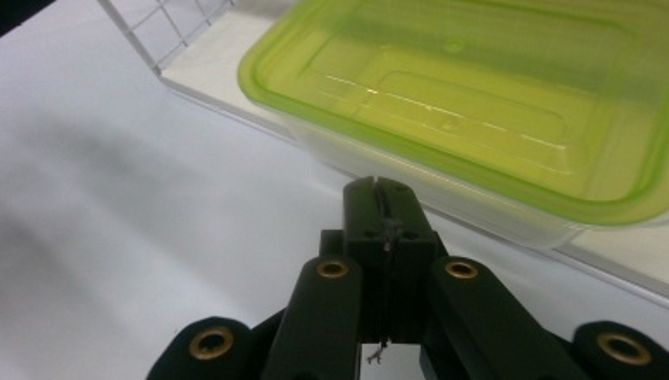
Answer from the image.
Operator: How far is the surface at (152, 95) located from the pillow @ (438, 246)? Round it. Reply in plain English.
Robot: I don't see the pillow anywhere in the frame.
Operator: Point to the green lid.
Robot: (492, 99)
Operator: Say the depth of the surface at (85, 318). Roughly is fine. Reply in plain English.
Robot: 178 mm from the camera.
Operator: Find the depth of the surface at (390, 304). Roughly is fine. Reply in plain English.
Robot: Its depth is about 82 mm.
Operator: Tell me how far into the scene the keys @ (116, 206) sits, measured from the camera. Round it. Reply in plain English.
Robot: I can't tell, because I don't see any keys.
